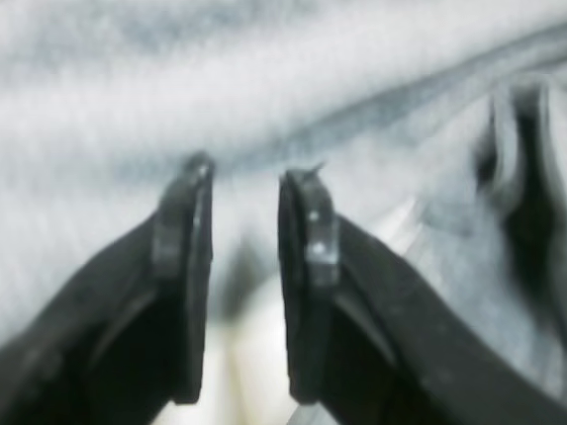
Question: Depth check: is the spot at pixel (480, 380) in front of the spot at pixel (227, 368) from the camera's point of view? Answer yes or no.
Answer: Yes.

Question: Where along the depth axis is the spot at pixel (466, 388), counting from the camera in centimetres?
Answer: 6.5 cm.

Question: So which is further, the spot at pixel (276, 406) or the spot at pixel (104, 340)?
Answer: The spot at pixel (276, 406).

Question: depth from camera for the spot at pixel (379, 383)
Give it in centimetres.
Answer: 7.6 cm.

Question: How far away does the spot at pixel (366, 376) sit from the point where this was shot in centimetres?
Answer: 7.9 cm.

